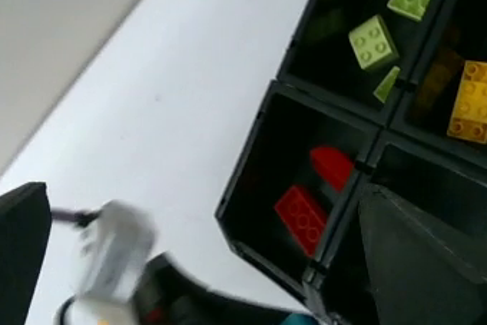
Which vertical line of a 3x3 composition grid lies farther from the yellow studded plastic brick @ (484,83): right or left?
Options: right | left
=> left
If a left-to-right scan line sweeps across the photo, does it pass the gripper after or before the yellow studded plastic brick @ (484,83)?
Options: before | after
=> before
